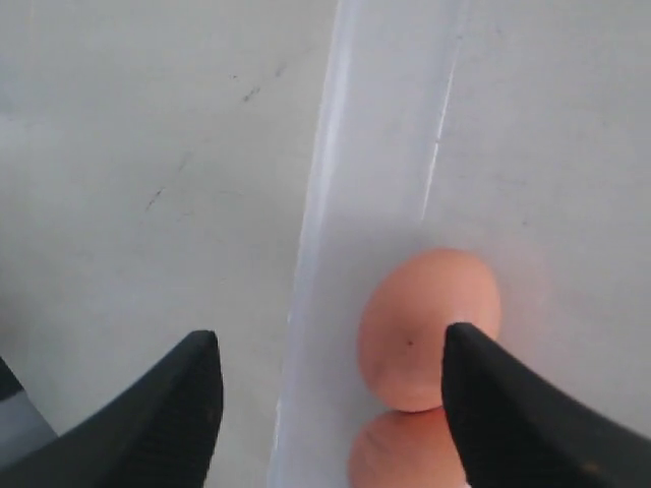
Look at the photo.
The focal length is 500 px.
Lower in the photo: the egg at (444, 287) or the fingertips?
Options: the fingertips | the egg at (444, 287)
the fingertips
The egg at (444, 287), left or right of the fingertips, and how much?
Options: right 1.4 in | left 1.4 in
right 1.4 in
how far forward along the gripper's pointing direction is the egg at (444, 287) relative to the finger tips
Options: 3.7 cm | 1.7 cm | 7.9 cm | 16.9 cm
3.7 cm
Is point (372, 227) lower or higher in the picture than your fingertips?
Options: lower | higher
higher
